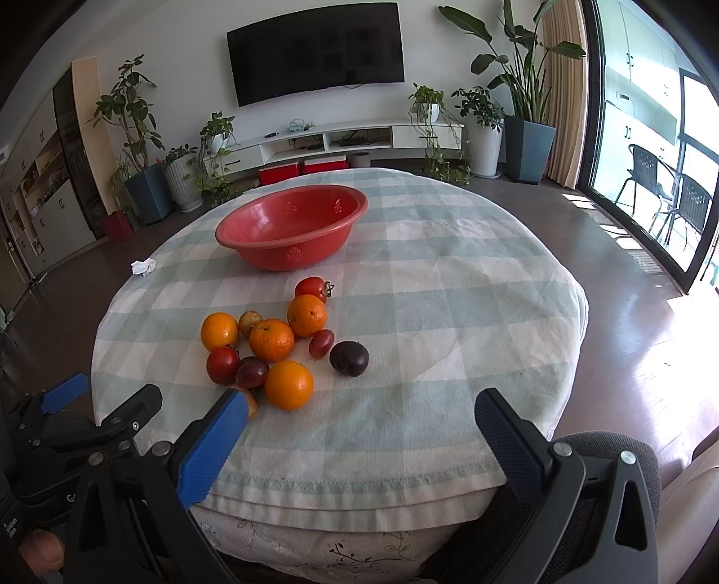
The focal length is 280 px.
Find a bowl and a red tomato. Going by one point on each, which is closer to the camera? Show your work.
Bowl: pixel (295, 227), depth ≈ 39.7 cm
Red tomato: pixel (315, 286), depth ≈ 26.0 cm
Compare the depths: 26.0 < 39.7
Answer: red tomato
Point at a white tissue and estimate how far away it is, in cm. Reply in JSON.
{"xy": [146, 266], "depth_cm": 36.1}
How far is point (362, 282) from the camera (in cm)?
29.5
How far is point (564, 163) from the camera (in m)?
1.619
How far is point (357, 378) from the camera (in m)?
0.213
